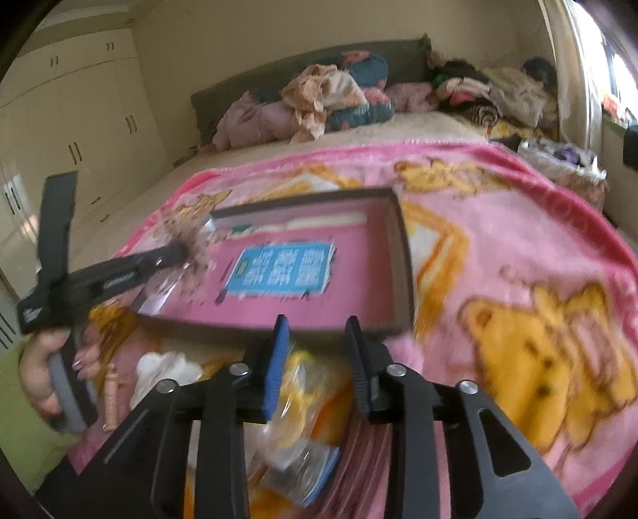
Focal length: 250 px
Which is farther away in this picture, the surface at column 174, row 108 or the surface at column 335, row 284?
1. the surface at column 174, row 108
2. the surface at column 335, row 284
1.
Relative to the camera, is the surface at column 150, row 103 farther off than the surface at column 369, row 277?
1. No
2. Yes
2.
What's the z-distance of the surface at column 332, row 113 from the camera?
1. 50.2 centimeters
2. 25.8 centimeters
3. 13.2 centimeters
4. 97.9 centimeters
4.
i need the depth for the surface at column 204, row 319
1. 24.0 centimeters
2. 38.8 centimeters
1.
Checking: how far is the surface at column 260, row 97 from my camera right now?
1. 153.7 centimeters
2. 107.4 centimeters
1.
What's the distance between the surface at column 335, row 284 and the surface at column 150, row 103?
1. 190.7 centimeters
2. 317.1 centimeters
2.
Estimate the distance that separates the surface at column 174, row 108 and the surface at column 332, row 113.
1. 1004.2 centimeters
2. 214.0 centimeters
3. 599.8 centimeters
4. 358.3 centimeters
2.
